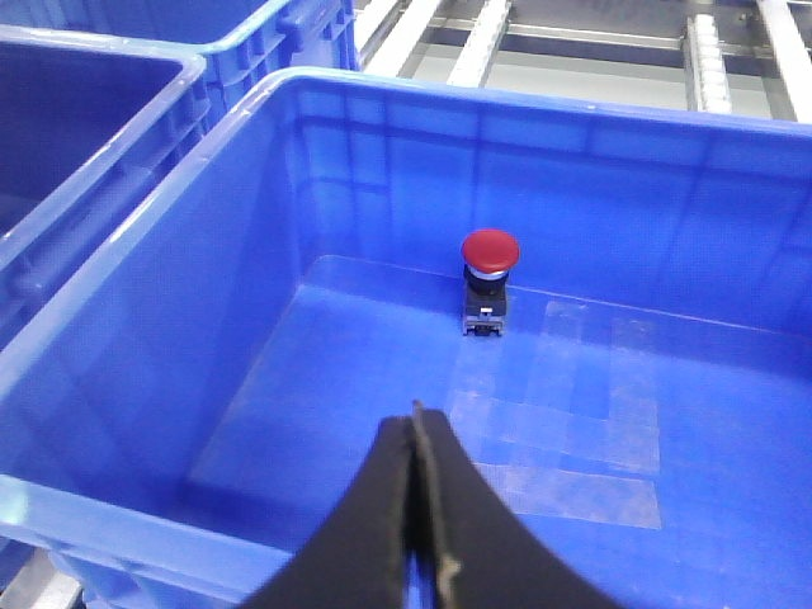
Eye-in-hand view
Hey, how wide's the red button located at x=490, y=250?
a) 0.067 metres
b) 0.038 metres
b
From this vantage point, how far off is the red button located at x=490, y=250?
a) 0.707 metres
b) 0.247 metres
c) 0.418 metres
c
